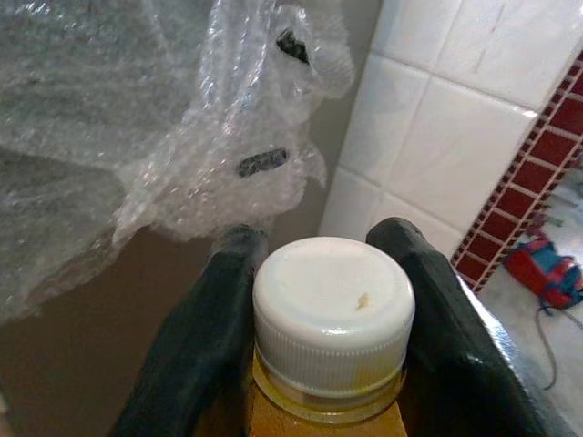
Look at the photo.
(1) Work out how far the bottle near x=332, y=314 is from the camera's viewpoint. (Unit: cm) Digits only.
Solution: 5.9
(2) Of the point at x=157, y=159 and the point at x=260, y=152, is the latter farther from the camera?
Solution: yep
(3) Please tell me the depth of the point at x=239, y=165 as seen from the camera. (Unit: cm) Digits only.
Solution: 29.2
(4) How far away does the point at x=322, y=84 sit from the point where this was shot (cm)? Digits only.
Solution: 40.6
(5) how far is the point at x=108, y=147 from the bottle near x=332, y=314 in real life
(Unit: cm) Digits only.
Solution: 21.8
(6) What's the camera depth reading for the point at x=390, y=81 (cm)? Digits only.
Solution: 63.4
